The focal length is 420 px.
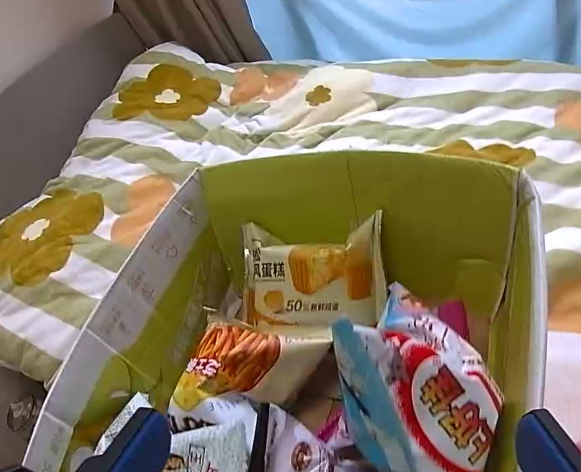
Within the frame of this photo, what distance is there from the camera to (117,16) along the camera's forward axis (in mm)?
1233

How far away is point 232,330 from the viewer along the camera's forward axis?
0.262 metres

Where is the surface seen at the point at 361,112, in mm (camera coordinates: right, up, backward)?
(155, 284, -911)

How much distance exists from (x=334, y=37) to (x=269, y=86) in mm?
389

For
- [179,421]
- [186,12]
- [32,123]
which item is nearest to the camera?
[179,421]

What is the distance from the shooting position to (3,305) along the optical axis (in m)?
0.648

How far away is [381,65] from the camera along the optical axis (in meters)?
1.022

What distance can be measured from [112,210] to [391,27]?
1010 millimetres

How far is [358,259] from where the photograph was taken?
0.275 meters

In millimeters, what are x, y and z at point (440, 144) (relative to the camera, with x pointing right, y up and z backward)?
(287, 186, -762)

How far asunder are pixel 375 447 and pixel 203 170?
0.780ft

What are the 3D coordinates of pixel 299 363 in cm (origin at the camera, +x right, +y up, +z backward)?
(0.5, -7.4, -23.5)

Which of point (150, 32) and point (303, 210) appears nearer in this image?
point (303, 210)

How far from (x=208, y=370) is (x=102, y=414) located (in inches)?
3.22

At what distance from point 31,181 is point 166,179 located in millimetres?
473

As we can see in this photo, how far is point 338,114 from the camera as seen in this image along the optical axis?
3.030ft

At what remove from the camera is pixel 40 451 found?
180mm

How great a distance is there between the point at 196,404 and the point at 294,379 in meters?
0.060

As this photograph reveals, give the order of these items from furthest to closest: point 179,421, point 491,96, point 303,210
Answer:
point 491,96
point 303,210
point 179,421

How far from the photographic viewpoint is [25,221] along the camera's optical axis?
0.803m

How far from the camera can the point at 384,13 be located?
1.182m

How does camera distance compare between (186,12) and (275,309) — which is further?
(186,12)

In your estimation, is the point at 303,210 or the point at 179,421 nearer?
the point at 179,421
